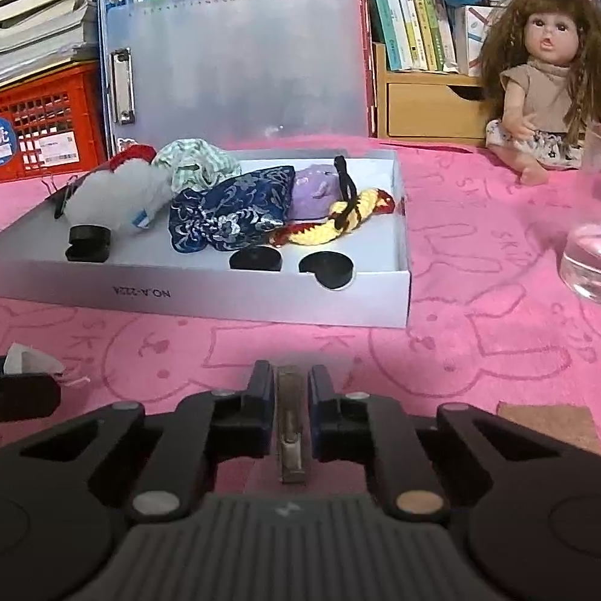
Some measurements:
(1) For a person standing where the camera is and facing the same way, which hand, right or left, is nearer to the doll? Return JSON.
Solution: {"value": "right"}
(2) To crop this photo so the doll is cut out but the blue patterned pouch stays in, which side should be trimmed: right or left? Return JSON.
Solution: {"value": "right"}
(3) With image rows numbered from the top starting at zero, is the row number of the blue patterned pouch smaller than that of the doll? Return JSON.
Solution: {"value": "no"}
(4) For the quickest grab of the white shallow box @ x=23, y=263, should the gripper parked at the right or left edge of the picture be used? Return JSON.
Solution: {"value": "left"}
